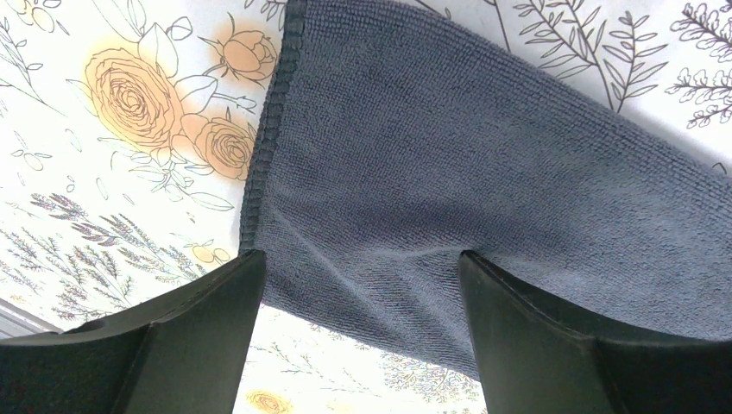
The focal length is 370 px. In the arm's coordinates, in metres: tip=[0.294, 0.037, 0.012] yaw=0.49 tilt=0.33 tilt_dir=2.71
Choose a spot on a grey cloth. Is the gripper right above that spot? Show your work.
Grey cloth: at (435, 154)
Going straight down, the gripper lands at: (363, 253)
Offset right in the image ≈ 0.024 m
Offset up in the image ≈ 0.044 m
Image right, in the arm's axes = (cos(yaw), sin(yaw)) = (cos(0.49), sin(0.49)) = (0.882, 0.471)
Image up, in the arm's axes = (-sin(yaw), cos(yaw)) = (-0.471, 0.882)
Move = offset right × image right + offset up × image up = 0.024 × (0.882, 0.471) + 0.044 × (-0.471, 0.882) = (0.000, 0.050) m
New position = tip + move = (0.294, 0.037) + (0.000, 0.050) = (0.294, 0.087) m
Length of the move = √(0.000² + 0.050²) = 0.050 m
Lined up (within 0.02 m)? 0.050 ≥ 0.02, so no
